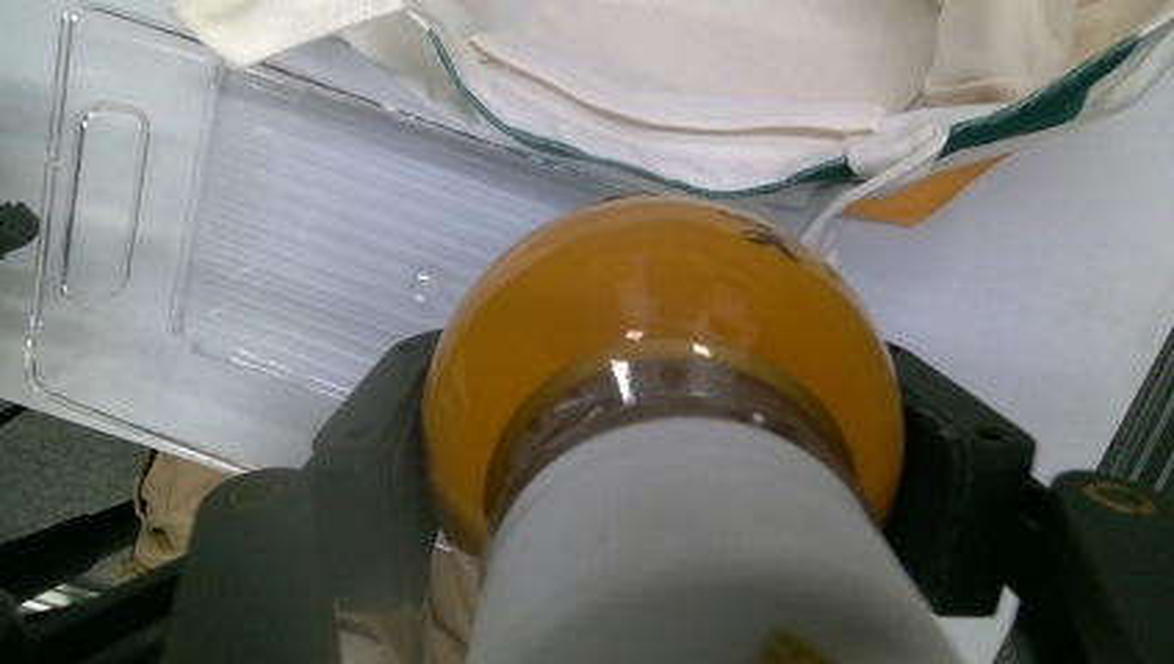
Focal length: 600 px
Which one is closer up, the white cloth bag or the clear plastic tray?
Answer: the white cloth bag
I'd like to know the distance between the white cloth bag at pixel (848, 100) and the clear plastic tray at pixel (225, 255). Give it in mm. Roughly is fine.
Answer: Approximately 306 millimetres.
